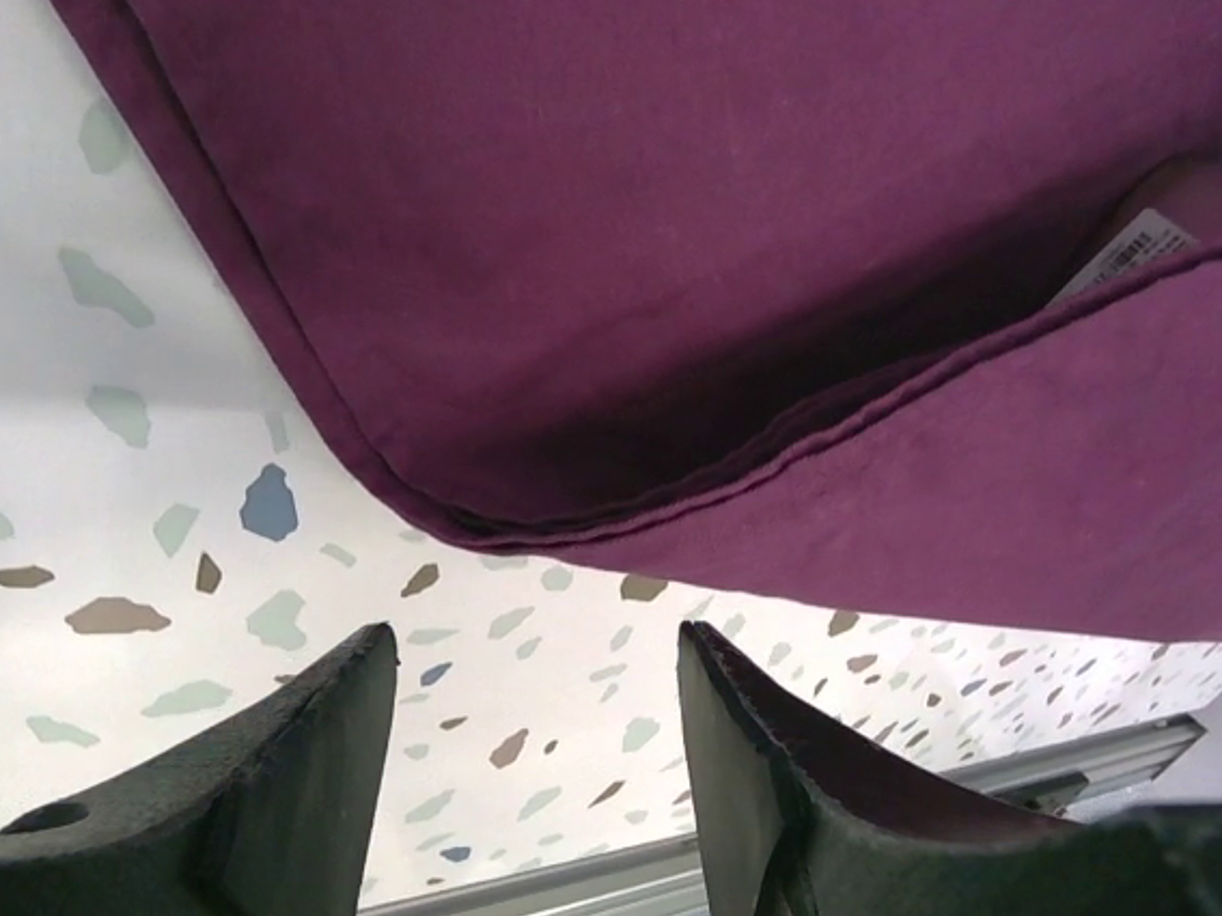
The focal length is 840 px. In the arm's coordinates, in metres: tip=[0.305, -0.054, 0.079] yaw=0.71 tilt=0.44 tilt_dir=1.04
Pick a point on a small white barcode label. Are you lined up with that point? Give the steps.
Small white barcode label: at (1147, 238)
Going straight down, the gripper lands at: (432, 432)
Offset right in the picture ≈ 0.208 m
Offset up in the picture ≈ 0.019 m
Picture right, in the arm's axes = (cos(yaw), sin(yaw)) = (cos(0.71), sin(0.71)) = (0.758, 0.652)
Picture up, in the arm's axes = (-sin(yaw), cos(yaw)) = (-0.652, 0.758)
Move = offset right × picture right + offset up × picture up = 0.208 × (0.758, 0.652) + 0.019 × (-0.652, 0.758) = (0.145, 0.150) m
New position = tip + move = (0.305, -0.054) + (0.145, 0.150) = (0.450, 0.096) m
Length of the move = √(0.145² + 0.150²) = 0.209 m
Lined up (within 0.02 m)? 0.209 ≥ 0.02, so no
